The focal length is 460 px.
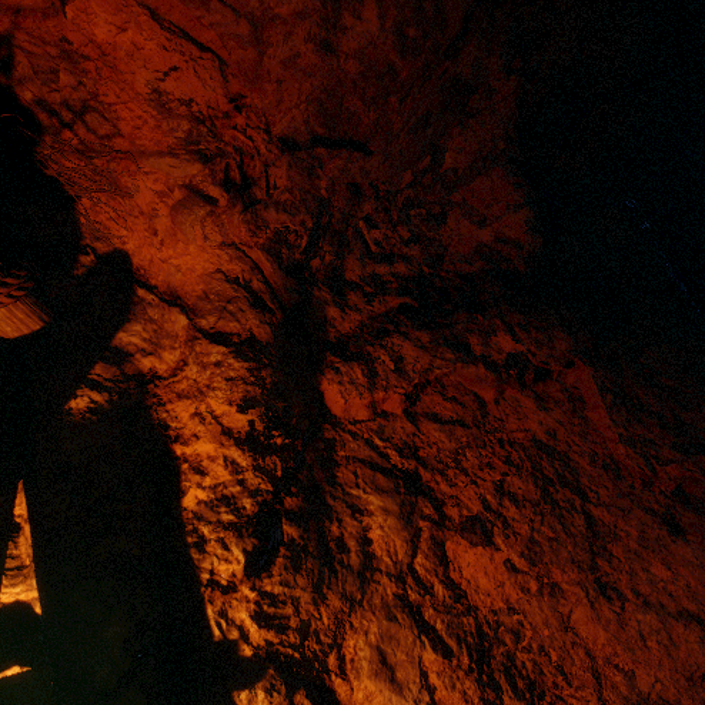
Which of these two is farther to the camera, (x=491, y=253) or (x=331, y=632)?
(x=491, y=253)

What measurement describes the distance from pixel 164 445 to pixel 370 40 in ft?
8.32

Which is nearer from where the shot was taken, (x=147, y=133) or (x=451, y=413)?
(x=147, y=133)

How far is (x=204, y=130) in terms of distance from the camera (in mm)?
2407

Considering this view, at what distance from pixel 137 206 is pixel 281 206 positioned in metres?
0.82

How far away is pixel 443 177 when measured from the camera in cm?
325

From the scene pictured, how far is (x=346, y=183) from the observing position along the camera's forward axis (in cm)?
309

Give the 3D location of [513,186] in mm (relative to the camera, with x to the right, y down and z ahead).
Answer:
(1110, -1142, 3124)

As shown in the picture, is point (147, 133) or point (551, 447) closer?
point (147, 133)

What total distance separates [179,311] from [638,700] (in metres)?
3.26

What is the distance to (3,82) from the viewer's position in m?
2.26

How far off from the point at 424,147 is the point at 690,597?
3.05 m

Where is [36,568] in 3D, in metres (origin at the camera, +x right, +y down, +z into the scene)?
(-1.66, 1.14, 2.46)

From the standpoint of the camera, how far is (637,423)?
2.74 metres

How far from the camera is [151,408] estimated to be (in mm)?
2861

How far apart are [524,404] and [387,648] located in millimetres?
1623

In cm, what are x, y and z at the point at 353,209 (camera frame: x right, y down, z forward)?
(1, -99, 318)

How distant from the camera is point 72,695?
7.45ft

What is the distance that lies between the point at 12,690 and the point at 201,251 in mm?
2300

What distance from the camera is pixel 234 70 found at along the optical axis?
2.33 m

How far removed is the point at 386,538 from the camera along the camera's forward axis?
2.67 m
